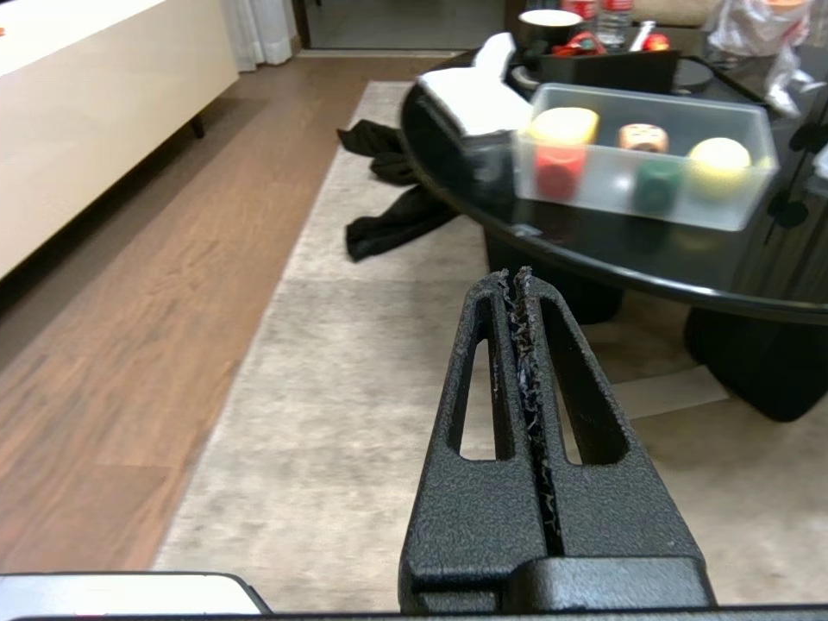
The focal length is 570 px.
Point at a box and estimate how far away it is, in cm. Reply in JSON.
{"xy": [604, 178], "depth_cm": 59.1}
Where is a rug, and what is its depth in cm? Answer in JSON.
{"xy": [293, 514], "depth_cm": 80.0}
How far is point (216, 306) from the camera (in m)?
1.160
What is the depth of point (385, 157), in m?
1.577
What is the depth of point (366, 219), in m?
1.304
